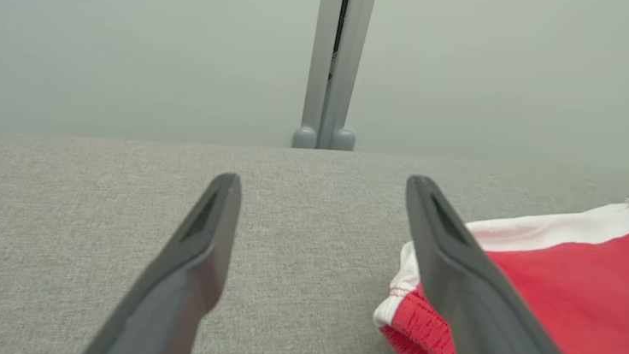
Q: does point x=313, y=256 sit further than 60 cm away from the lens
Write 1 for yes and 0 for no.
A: 0
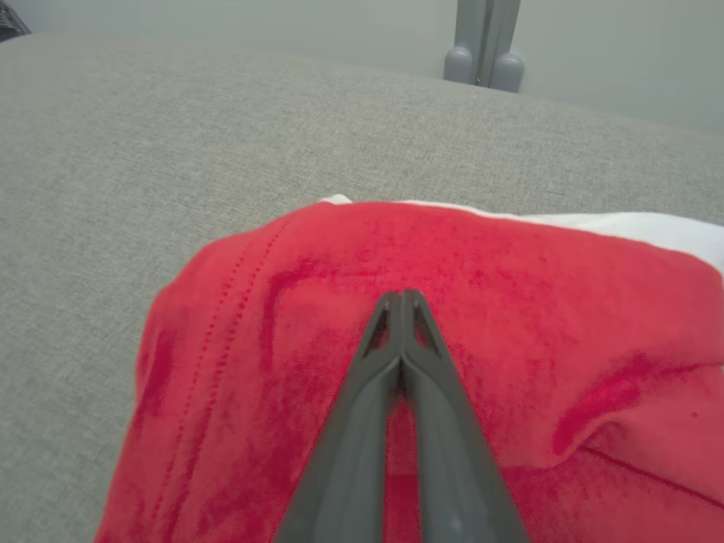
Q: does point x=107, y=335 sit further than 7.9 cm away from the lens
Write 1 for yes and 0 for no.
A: 1
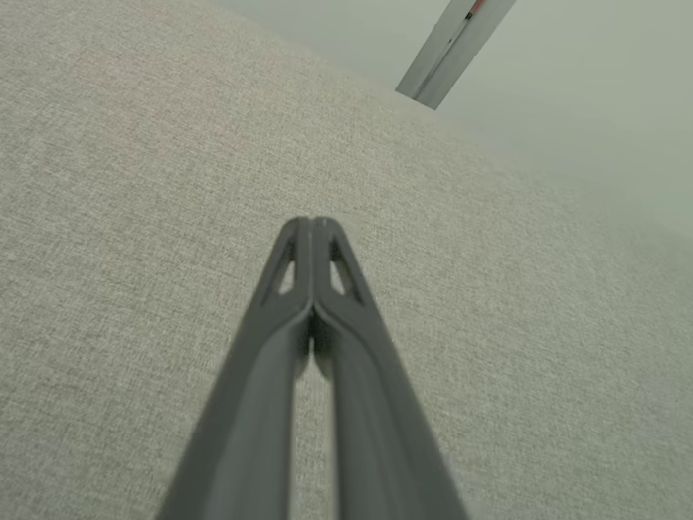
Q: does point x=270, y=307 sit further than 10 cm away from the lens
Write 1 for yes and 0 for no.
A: 0
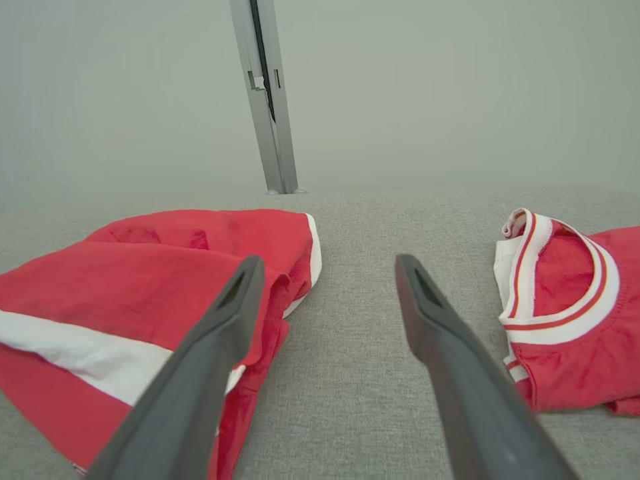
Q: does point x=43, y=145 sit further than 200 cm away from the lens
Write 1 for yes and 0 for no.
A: 0
